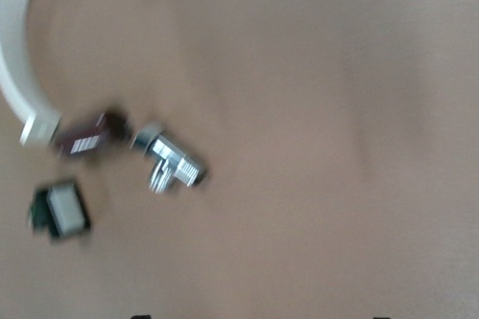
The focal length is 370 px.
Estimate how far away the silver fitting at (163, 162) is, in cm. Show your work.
True size ≈ 3.3 cm
Edge pixels: (150, 177), (178, 147)
Apparent size = √((178 - 150)² + (177 - 147)²) = 41 px
Distance = focal length × true size / apparent size = 370 × 3.3 / 41 = 29.8 cm
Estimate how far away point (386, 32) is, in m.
0.23
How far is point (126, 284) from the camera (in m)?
0.35
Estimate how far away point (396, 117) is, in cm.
23.8
